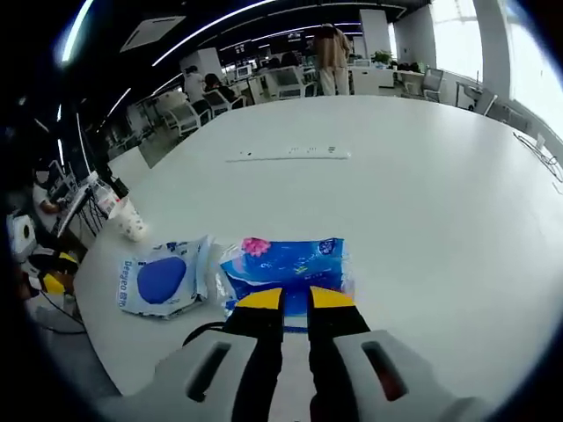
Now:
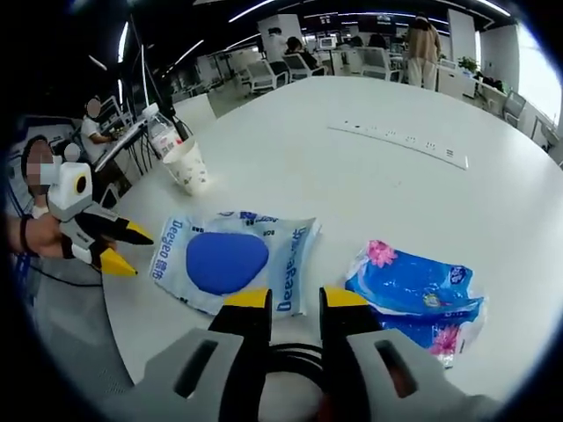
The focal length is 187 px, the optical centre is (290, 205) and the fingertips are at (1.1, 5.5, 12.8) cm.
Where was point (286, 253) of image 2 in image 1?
[194, 262]
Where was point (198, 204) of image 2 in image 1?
[140, 246]
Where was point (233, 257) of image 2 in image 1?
[165, 274]
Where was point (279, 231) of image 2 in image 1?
[189, 249]
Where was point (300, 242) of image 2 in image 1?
[200, 253]
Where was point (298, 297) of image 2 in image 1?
[197, 288]
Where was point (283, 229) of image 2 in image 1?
[192, 247]
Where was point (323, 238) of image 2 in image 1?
[219, 246]
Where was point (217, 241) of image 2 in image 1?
[155, 267]
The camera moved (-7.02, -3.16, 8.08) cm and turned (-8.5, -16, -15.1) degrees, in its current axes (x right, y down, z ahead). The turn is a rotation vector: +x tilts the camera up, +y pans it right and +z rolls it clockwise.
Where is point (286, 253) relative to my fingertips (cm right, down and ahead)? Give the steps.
In image 1: (194, 262)
Lens distortion: too large to triangulate
Depth ≈ 17.4 cm
Right of the camera = (x − centre x) × depth ÷ focal length = (286 − 290) × 17.4 ÷ 187 = -0.4 cm
Down from the camera = (y − centre y) × depth ÷ focal length = (253 − 205) × 17.4 ÷ 187 = 4.5 cm
Offset = (right, down, depth) − fingertips = (-0.4, 4.5, 17.4) − (1.1, 5.5, 12.8) = (-1.5, -1.0, 4.6) cm
Between the fingers? no
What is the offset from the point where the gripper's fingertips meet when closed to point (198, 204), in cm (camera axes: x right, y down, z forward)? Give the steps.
In image 1: (140, 246)
Lens distortion: too large to triangulate
Depth ≈ 27.6 cm
Right of the camera ≈ -14.8 cm
Down from the camera ≈ -0.2 cm
Offset = (right, down, depth) − fingertips = (-14.8, -0.2, 27.6) − (1.1, 5.5, 12.8) = (-15.9, -5.7, 14.8) cm
Between the fingers? no
